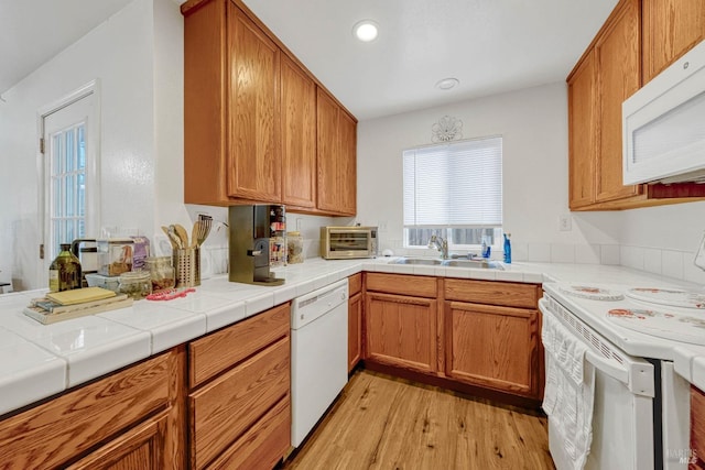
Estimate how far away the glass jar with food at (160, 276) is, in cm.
114.3
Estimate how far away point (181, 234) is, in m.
1.276
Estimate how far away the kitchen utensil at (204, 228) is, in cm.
133.3
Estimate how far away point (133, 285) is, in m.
1.036
